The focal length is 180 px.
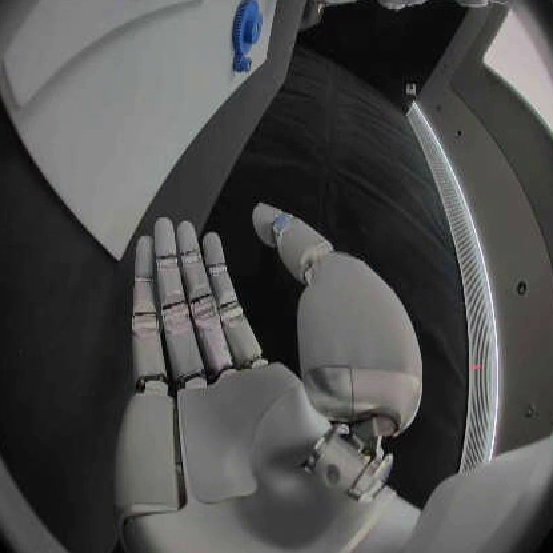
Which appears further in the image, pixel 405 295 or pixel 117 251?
pixel 405 295

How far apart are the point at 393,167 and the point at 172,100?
154.7cm

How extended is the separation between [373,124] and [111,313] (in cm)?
198.3

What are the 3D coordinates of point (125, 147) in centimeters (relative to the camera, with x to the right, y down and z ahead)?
(-10.0, -6.7, 8.0)

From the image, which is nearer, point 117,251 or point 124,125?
point 124,125

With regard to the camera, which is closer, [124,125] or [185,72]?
[124,125]

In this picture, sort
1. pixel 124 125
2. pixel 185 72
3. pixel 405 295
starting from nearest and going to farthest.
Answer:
pixel 124 125 → pixel 185 72 → pixel 405 295

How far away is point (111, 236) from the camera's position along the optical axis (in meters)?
0.10

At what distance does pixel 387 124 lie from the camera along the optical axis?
4.578 feet

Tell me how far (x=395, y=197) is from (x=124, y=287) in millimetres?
1344

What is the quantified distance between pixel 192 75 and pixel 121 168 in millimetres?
94

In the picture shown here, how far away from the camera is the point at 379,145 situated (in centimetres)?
118.3

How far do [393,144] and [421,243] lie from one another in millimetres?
886

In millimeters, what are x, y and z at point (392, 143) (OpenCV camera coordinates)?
(1089, -964, 1273)

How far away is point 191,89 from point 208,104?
1.76 inches

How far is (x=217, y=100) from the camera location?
17.1 centimetres

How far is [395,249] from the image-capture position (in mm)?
848

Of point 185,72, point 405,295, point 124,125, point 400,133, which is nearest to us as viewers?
point 124,125

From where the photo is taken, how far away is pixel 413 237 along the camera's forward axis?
0.92 m

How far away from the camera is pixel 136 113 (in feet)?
0.25

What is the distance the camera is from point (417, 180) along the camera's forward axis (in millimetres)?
1170

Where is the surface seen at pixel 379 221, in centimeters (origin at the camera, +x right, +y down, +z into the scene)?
(57.5, -23.6, 88.7)

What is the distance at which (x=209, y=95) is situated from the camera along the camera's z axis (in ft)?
0.49
